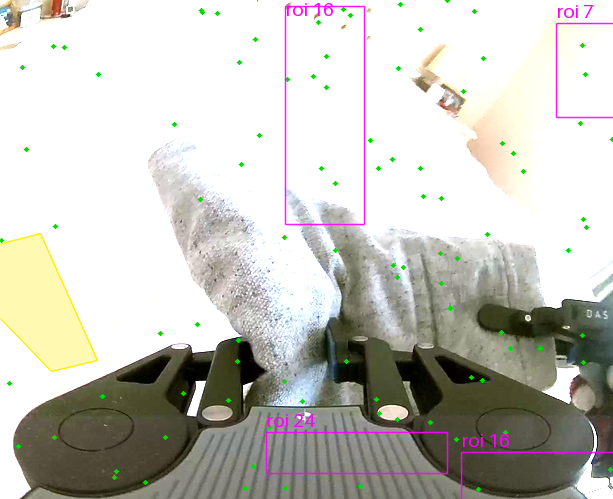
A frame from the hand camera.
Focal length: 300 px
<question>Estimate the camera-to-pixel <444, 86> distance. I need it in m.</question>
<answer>Estimated at 1.29 m.</answer>
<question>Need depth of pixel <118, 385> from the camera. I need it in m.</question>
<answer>0.06 m, roughly.</answer>
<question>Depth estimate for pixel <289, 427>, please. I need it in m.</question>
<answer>0.06 m, roughly.</answer>
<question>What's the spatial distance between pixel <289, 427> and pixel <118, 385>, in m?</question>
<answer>Close to 0.05 m.</answer>
